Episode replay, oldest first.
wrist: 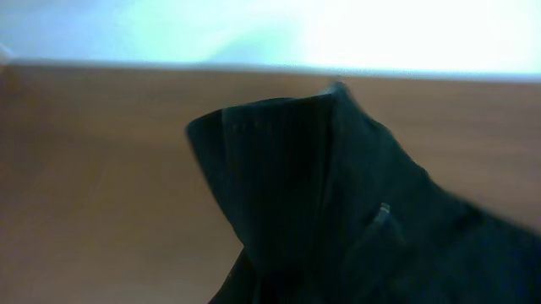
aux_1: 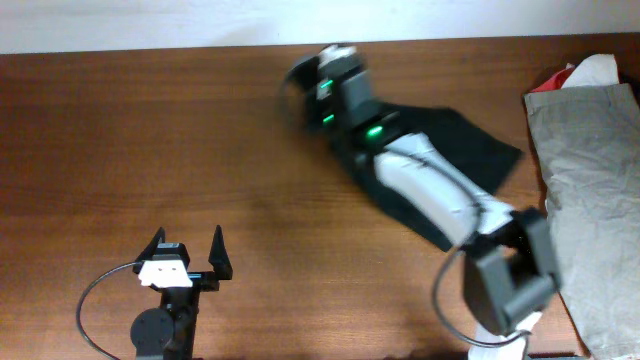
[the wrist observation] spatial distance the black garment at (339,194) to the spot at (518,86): 24.8 cm.
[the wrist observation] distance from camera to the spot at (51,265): 34.7 cm.
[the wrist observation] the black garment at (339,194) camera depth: 25.9 cm.
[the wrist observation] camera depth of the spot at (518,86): 30.7 cm.
